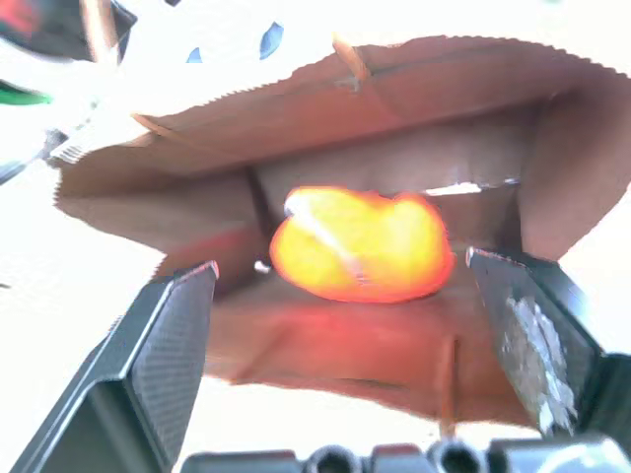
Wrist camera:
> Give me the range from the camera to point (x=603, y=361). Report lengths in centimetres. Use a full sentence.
Seen from the camera, point (x=603, y=361) lies at a depth of 5.8 cm.
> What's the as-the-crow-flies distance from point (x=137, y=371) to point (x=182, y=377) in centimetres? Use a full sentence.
As the crow flies, point (x=137, y=371) to point (x=182, y=377) is 1.6 cm.
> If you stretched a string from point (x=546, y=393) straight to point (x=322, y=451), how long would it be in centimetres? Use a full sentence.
Point (x=546, y=393) and point (x=322, y=451) sit about 4.3 cm from each other.
